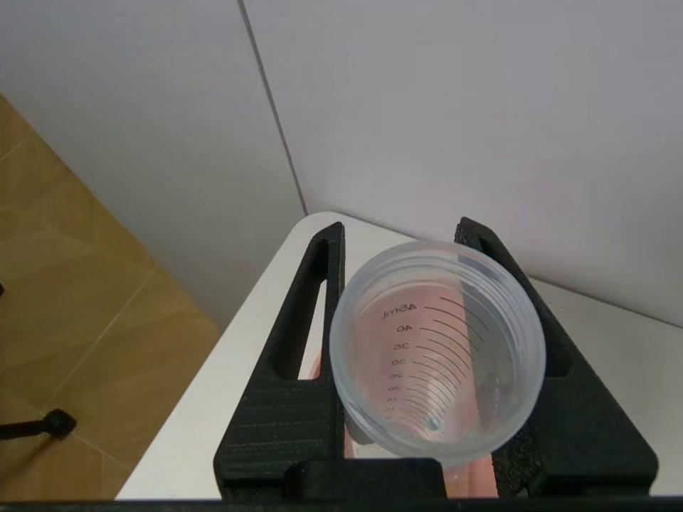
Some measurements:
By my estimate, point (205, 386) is 35.2 centimeters from the camera.
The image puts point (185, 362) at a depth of 119.9 centimeters.
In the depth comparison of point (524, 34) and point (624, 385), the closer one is point (524, 34).
